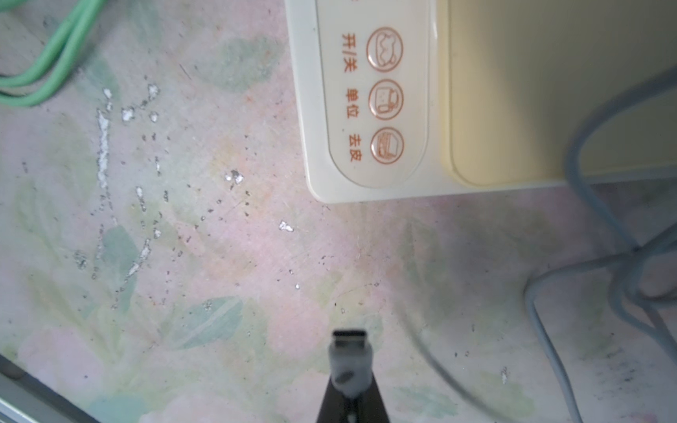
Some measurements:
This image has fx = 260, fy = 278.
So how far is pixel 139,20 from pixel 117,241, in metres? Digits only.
0.10
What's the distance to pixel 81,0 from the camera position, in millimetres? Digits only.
111
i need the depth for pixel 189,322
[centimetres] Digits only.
15
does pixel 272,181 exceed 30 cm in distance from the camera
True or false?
False.
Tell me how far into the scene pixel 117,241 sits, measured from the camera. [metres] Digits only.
0.14
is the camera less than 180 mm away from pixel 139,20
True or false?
True.
